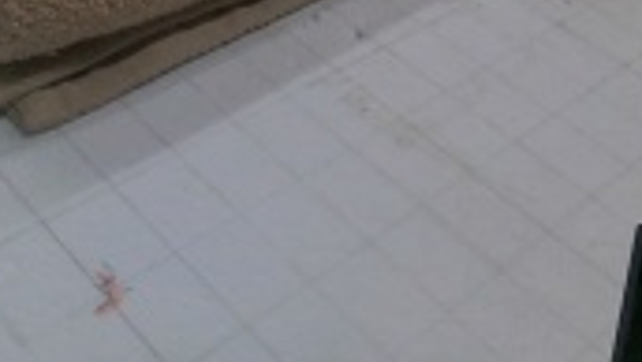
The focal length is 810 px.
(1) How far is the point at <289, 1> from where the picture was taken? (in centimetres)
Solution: Roughly 24.8 centimetres.
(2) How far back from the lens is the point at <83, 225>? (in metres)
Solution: I'd estimate 0.176 metres.
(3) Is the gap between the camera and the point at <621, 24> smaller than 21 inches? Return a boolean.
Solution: true
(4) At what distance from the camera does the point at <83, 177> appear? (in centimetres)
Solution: 18.6 centimetres from the camera.
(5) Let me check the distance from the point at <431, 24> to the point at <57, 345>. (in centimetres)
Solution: 16.0 centimetres or so.
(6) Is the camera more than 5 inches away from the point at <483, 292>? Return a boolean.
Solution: true
